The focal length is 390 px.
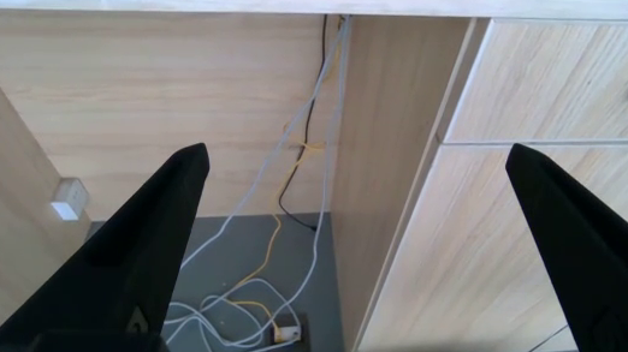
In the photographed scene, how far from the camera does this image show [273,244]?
118.9 cm

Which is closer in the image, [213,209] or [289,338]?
[289,338]

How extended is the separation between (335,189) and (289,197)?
0.162 metres

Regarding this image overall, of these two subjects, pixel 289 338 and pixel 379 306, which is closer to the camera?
pixel 379 306

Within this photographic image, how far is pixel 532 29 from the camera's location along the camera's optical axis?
10.24 inches

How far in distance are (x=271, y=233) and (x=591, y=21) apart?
40.95 inches

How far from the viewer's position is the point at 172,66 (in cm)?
85.3

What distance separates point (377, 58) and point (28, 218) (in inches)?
34.46

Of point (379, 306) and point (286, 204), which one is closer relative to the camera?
point (379, 306)

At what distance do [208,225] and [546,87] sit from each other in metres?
1.080

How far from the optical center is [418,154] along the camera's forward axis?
42.2 cm

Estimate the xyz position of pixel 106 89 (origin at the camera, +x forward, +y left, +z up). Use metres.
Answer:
(0.890, 0.450, 0.187)

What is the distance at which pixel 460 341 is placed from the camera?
77.4cm

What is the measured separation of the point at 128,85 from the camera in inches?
34.81

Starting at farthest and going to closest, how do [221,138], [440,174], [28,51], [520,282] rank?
[221,138], [28,51], [520,282], [440,174]

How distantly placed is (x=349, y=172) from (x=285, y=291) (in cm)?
44.4

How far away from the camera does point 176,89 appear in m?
0.896

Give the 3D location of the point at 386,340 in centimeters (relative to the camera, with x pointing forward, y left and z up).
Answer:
(77.0, -14.3, -32.2)

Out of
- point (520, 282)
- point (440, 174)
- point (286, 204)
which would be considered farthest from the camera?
point (286, 204)

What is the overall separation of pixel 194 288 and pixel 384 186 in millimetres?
750

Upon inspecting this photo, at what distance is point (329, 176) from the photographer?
112.0 cm

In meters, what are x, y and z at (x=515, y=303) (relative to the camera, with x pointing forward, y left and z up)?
(0.614, -0.319, -0.202)

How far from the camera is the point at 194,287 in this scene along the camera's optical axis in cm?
111.4
